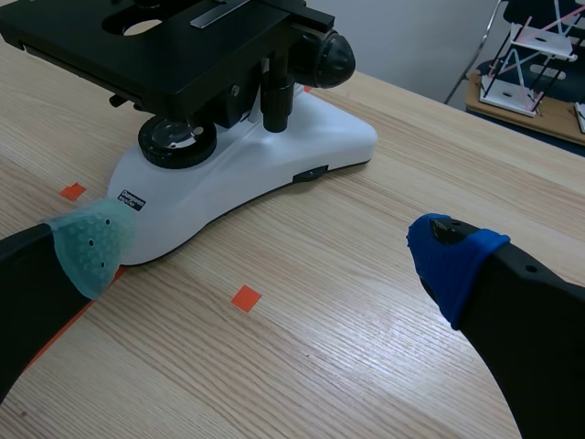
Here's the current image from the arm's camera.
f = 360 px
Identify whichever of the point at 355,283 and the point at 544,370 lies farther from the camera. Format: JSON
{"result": "point at 355,283"}
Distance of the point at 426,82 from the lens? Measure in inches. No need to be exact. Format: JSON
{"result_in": 52}
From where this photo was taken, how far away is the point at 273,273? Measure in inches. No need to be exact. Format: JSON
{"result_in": 13}
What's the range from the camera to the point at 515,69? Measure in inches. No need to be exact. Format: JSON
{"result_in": 41}
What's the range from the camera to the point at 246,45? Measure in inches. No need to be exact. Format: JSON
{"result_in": 8}
